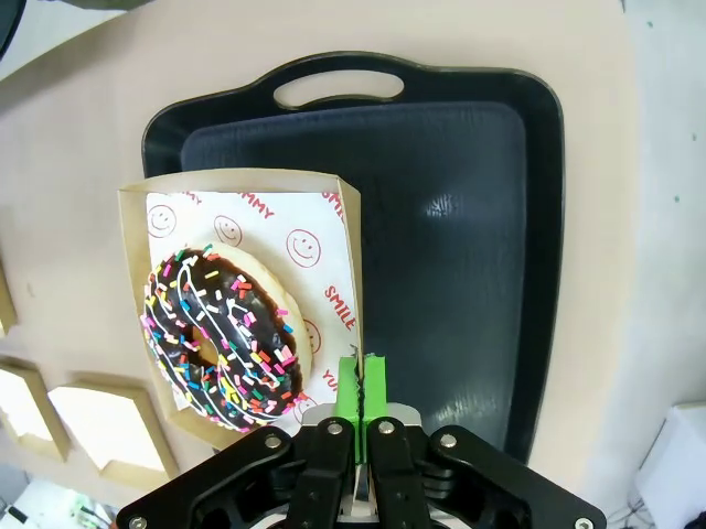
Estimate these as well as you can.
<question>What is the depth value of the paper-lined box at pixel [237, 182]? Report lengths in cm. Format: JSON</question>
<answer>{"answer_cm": 15.6}</answer>
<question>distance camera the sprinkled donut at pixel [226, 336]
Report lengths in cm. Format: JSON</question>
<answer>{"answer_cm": 16.4}</answer>
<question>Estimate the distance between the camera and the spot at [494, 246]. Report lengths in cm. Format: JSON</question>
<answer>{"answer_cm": 27.2}</answer>
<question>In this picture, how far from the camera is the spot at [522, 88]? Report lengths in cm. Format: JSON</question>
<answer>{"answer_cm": 21.9}</answer>
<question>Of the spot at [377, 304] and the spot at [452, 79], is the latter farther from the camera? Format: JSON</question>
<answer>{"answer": false}</answer>
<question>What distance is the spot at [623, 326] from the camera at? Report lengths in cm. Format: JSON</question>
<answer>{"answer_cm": 28.6}</answer>
